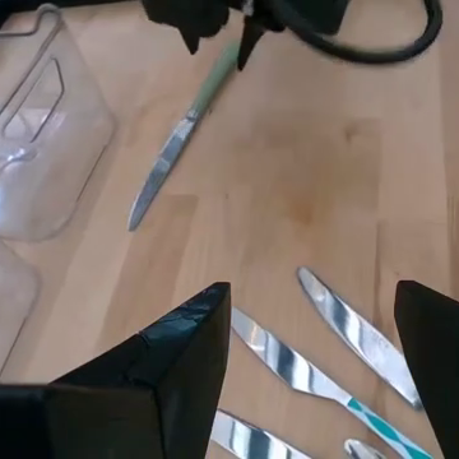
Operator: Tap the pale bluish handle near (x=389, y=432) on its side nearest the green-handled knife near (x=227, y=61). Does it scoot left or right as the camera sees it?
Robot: Right
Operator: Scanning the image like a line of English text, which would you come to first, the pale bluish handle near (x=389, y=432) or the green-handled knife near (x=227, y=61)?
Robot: The green-handled knife
